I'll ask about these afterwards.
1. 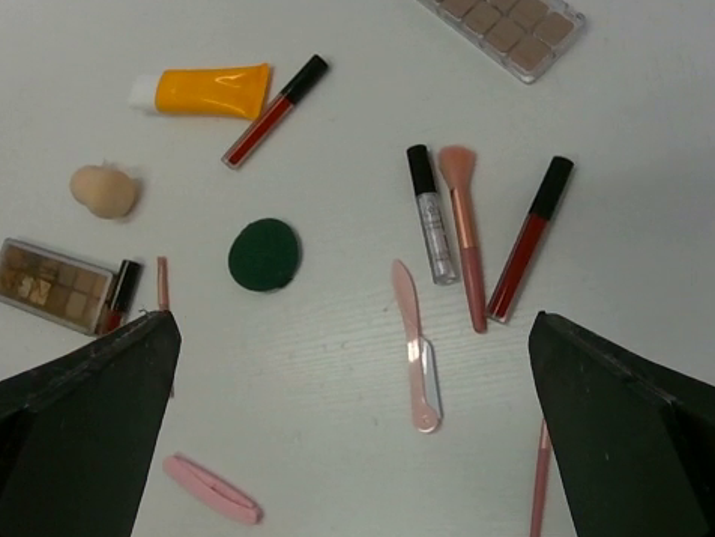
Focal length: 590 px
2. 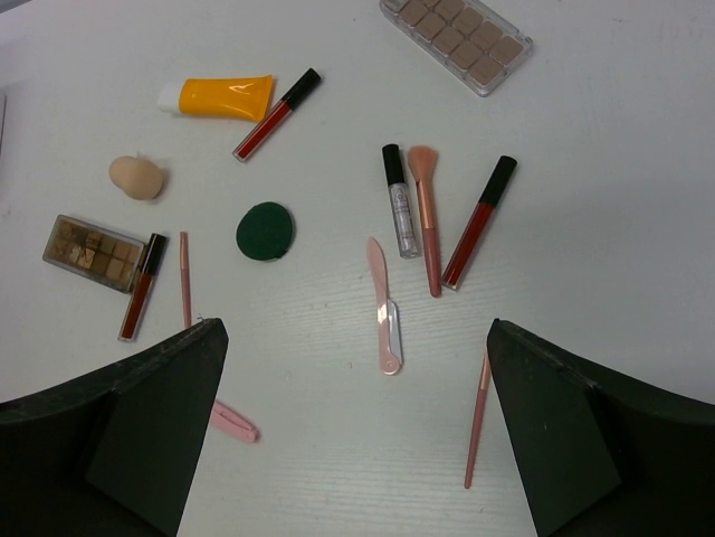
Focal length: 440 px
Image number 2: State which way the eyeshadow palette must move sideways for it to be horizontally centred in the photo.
right
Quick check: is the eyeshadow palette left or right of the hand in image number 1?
right
